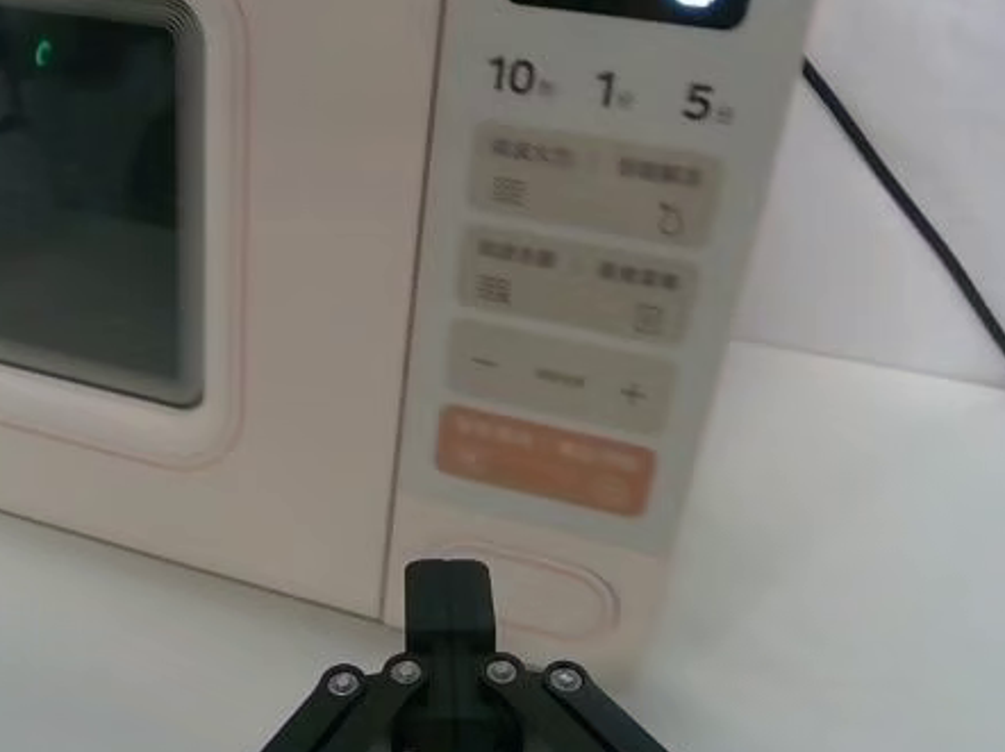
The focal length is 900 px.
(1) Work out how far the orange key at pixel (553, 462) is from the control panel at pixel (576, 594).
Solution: 1.9 inches
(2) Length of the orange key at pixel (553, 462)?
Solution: 2.4 inches
